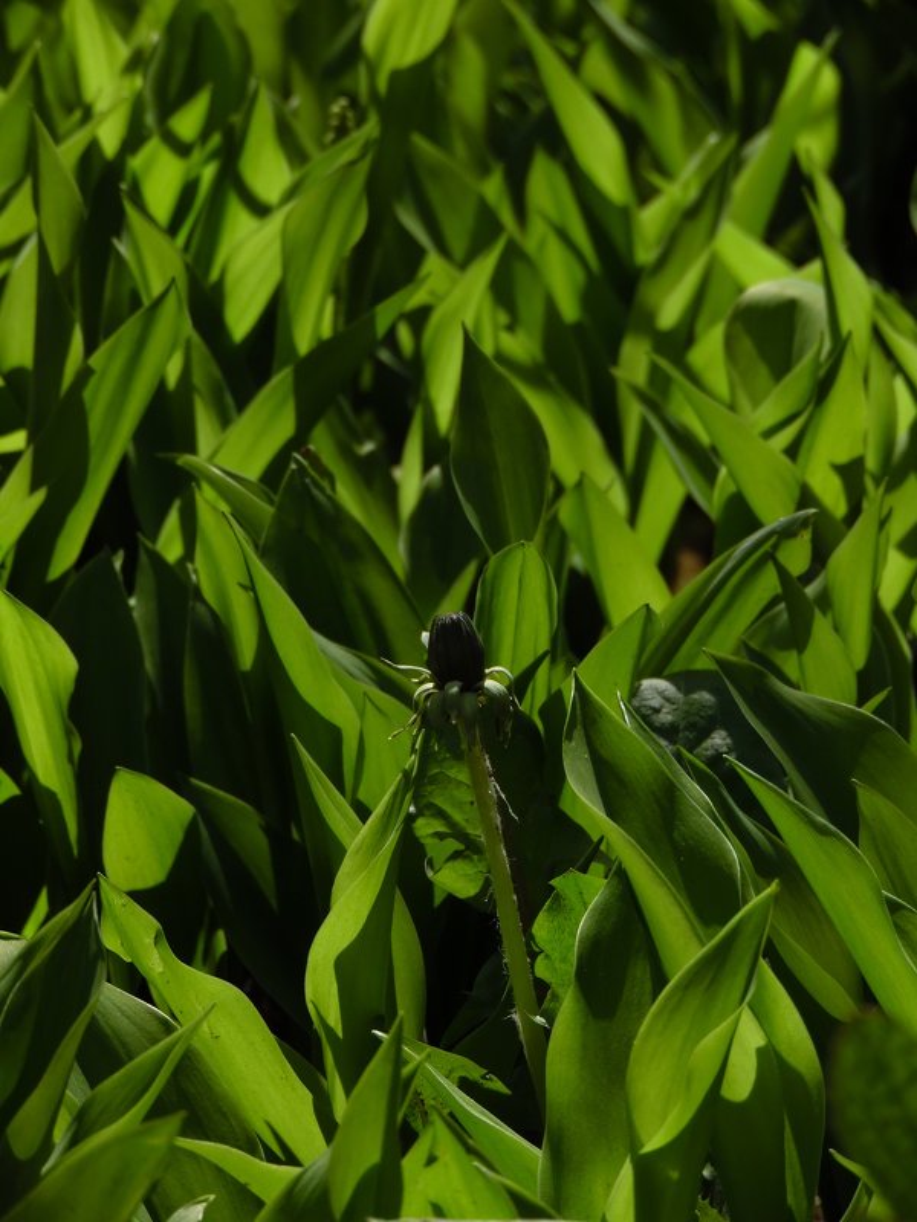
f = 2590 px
Prompt: Could you work out the distance between the broad green leaf at (358,949) and the plant stem at (506,914)? In millimetres, please. Just the number.
Response: 40

Prompt: How wide does the hand have to open to take the plant stem at (506,914)? In millimetres, please. Just the number.
Response: 5

Prompt: How far off is the plant stem at (506,914) from whoever took this picture? In millimetres, please. Just the number.
Response: 600

